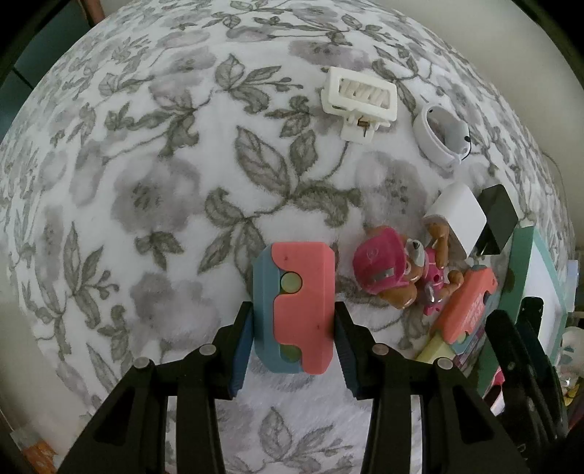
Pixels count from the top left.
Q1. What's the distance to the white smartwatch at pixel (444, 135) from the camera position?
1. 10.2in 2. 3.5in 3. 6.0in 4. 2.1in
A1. 3

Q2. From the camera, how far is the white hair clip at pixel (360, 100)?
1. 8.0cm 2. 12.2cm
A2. 2

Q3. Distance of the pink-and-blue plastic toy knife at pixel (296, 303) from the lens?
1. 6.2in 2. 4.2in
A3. 2

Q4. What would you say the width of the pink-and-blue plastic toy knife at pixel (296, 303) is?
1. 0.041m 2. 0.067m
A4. 1

